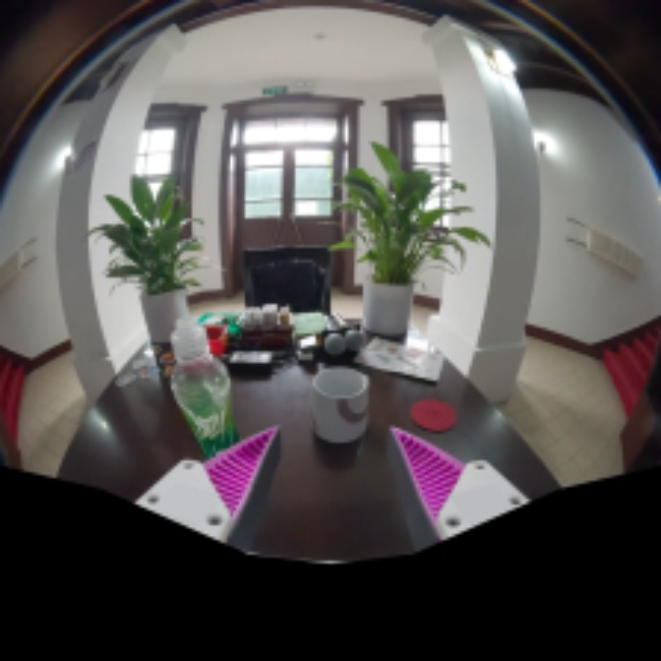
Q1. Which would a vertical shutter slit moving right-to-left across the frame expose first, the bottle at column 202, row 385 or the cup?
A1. the cup

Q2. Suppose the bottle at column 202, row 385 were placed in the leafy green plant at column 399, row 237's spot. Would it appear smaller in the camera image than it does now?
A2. yes

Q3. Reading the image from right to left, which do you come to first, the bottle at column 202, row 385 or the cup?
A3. the cup

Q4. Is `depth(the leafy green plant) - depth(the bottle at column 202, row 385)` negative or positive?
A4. positive

